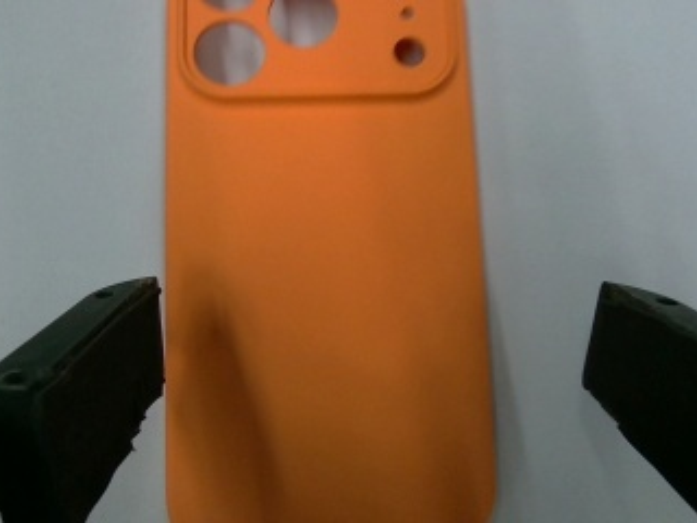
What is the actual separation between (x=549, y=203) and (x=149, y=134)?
106 millimetres

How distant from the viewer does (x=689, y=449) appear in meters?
0.073

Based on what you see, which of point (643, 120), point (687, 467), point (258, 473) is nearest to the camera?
point (687, 467)

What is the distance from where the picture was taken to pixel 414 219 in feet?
0.369

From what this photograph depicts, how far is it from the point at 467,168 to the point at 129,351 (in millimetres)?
84

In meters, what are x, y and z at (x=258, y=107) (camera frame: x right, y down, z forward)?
(-0.021, -0.036, 0.111)

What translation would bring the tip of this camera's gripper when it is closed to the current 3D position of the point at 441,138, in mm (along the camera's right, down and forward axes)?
(19, -38, 2)

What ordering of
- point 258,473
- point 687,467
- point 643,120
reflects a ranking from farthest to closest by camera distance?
point 643,120 → point 258,473 → point 687,467

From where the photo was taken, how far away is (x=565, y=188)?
0.128 meters

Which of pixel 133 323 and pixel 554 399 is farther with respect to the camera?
pixel 554 399

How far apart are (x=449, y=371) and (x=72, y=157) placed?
108mm

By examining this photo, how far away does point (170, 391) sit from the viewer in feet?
0.351

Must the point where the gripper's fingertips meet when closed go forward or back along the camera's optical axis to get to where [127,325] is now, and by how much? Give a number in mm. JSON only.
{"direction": "back", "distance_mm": 39}

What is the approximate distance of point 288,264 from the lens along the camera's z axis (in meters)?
0.109

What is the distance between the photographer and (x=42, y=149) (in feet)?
0.382

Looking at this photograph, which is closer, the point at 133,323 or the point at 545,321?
the point at 133,323

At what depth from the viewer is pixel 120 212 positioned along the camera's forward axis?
0.117 m

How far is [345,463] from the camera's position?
107 mm

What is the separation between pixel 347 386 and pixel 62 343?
2.46 inches

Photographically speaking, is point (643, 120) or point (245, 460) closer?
point (245, 460)

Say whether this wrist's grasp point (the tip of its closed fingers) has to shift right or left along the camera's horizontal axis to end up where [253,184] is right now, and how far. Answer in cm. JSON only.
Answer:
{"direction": "left", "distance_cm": 2.6}

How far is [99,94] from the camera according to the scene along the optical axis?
0.119m

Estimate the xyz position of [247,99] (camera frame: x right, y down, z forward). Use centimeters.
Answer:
(-2.4, -3.8, 11.1)

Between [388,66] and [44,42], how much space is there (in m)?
0.090

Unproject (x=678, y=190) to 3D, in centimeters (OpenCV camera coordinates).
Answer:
(8.9, -1.9, 13.1)

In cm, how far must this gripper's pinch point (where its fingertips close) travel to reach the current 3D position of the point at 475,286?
2.7

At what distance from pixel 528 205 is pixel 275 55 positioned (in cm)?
7.5
